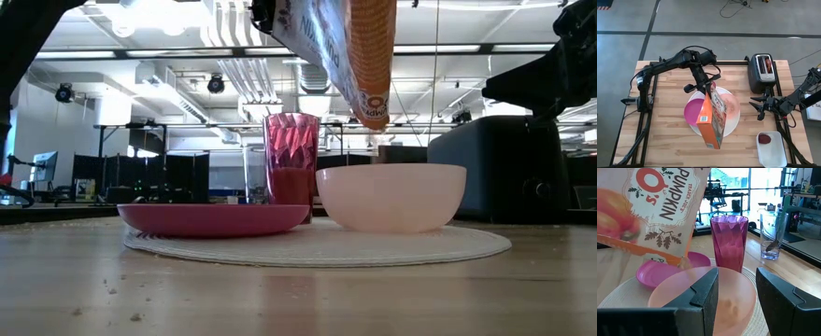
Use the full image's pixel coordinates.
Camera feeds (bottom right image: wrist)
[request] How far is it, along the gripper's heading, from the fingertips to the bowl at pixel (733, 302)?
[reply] 14.9cm
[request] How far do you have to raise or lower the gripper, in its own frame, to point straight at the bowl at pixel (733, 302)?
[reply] down: 14.5cm
